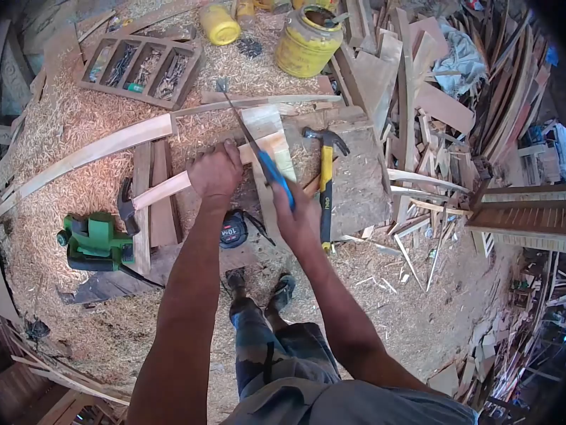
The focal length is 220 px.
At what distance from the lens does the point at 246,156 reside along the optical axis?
1.547ft

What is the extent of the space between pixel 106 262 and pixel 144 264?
0.10m

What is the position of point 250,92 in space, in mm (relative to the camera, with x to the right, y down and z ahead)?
(-85, -334, 535)

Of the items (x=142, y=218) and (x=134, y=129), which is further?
(x=142, y=218)

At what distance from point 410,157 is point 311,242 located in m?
0.88

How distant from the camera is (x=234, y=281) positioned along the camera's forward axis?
119.6 cm

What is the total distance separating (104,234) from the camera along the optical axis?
0.37m

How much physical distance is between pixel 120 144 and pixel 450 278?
2313 mm

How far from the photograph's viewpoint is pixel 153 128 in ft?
1.19

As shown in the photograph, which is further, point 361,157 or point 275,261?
point 275,261

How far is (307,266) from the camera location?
1.222ft

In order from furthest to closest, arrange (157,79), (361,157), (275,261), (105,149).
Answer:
(275,261), (361,157), (157,79), (105,149)

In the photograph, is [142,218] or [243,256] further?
[243,256]

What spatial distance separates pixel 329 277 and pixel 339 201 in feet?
0.88

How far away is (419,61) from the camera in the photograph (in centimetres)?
68.7

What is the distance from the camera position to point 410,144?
34.96 inches

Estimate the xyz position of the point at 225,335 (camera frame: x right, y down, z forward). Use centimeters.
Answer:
(-35.3, 77.3, 117.5)

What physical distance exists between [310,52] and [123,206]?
576mm

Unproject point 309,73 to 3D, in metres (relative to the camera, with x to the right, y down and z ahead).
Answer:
(0.080, -0.393, 0.519)

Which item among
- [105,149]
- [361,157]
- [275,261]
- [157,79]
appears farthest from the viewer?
[275,261]

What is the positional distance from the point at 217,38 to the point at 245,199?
0.46 meters

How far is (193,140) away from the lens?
504 millimetres

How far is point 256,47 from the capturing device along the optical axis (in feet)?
1.71
